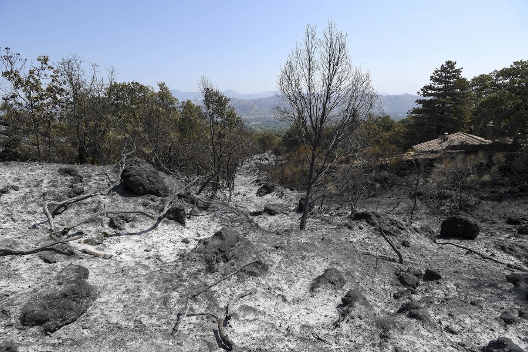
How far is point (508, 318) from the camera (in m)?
4.678
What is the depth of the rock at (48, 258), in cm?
496.1
